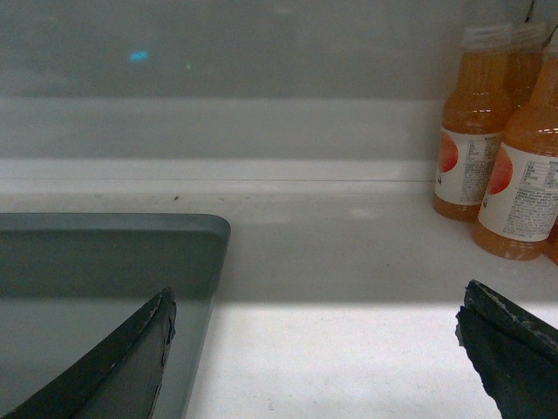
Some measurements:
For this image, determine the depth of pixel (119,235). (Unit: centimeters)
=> 37.2
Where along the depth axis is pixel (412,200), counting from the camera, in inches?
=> 17.6
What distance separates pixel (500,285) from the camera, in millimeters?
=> 311
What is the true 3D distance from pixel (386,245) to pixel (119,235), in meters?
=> 0.283
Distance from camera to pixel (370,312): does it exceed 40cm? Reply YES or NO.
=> NO
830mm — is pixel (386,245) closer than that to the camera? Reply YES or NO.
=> YES
